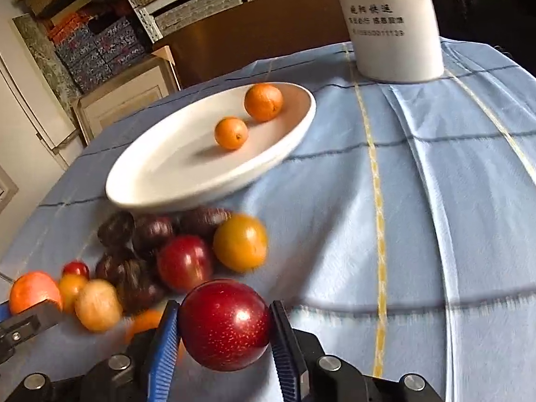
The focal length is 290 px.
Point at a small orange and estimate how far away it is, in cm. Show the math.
Pixel: (230, 132)
Edges: (214, 133), (248, 133)
Apparent size = 248 - 214 = 34 px
True size ≈ 3.6 cm
Depth = focal length × true size / apparent size = 290 × 3.6 / 34 = 30.7 cm
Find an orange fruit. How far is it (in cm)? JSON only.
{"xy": [264, 100], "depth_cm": 30.2}
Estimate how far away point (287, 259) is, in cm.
19.1
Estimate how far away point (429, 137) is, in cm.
20.9
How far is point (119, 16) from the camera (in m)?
1.109
